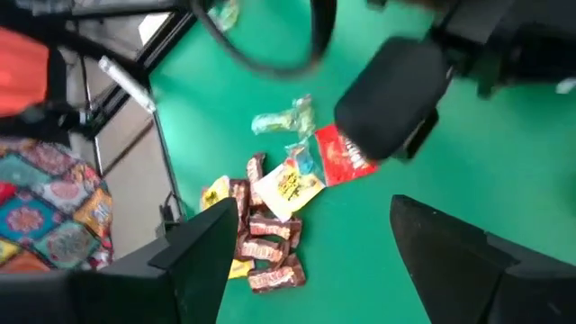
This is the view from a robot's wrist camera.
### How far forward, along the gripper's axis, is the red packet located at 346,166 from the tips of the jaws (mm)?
274 mm.

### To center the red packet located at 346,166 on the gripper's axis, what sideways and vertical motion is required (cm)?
Right 7.1 cm and down 9.0 cm.

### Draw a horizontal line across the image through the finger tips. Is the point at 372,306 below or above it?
Below.

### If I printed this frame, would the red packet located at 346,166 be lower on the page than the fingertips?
No.

